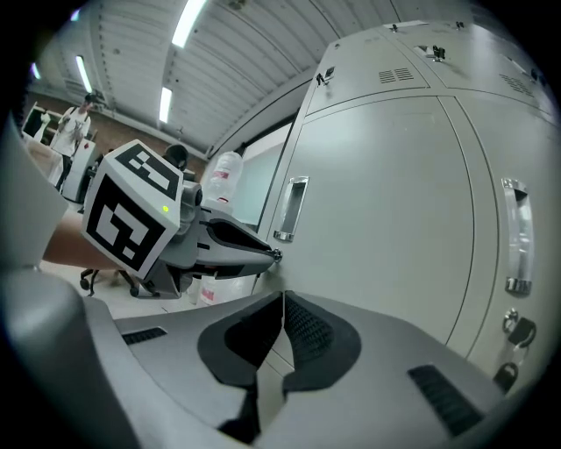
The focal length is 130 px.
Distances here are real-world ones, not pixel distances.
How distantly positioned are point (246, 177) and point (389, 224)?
2463 millimetres

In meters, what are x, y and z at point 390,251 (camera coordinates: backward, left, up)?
(-0.112, -0.108, -0.023)

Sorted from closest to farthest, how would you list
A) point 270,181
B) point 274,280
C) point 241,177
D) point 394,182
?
point 394,182
point 274,280
point 270,181
point 241,177

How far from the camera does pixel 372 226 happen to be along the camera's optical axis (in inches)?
5.13

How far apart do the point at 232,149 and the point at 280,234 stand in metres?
4.027

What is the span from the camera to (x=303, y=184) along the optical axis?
0.214 meters

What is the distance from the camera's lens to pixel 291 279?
0.598 feet

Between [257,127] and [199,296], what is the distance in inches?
116.43

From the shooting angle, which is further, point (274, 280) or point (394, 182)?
point (274, 280)

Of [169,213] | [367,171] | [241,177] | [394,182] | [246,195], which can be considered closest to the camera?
[169,213]

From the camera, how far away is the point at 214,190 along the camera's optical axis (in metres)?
1.187

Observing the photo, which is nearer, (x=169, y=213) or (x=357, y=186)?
(x=169, y=213)

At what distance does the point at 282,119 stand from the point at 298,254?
2.639 metres

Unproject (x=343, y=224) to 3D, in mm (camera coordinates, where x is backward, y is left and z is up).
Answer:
(-154, -73, 5)

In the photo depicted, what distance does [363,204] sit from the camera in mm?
142

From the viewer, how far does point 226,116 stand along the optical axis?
7.798ft

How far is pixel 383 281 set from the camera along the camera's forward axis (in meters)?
0.109

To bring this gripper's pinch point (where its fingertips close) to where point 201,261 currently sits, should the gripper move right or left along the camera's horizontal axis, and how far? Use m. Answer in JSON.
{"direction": "left", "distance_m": 0.068}

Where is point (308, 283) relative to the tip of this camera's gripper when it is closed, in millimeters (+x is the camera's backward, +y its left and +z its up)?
(-57, -39, -19)

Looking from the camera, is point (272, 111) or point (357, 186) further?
point (272, 111)

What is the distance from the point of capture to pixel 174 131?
112.32 inches

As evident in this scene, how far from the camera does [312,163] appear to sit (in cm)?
21.3

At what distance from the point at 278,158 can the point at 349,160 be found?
5.980ft

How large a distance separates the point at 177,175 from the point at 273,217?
0.536 ft

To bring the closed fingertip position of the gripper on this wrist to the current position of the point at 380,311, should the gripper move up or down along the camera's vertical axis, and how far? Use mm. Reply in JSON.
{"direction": "down", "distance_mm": 29}

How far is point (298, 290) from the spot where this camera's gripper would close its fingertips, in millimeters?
75

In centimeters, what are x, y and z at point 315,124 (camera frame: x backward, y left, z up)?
(-23.5, -6.7, 21.9)
